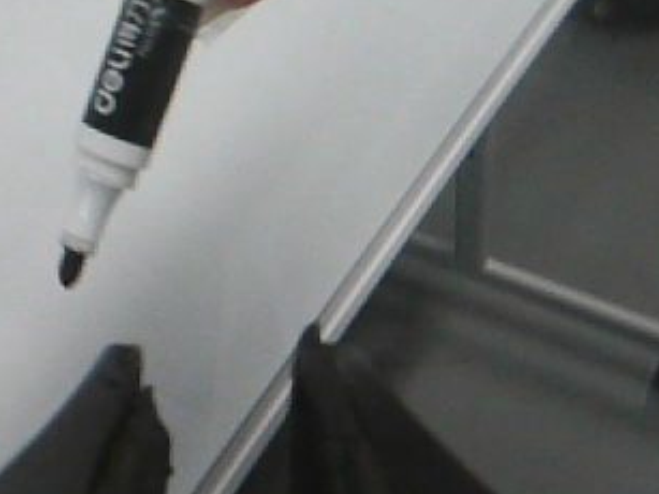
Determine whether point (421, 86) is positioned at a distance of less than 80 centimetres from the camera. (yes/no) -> yes
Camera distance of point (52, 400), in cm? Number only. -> 43.3
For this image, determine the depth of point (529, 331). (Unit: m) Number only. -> 1.389
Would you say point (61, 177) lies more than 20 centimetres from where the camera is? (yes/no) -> yes
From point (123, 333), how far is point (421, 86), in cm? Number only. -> 24.0
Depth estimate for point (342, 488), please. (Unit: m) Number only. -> 0.093
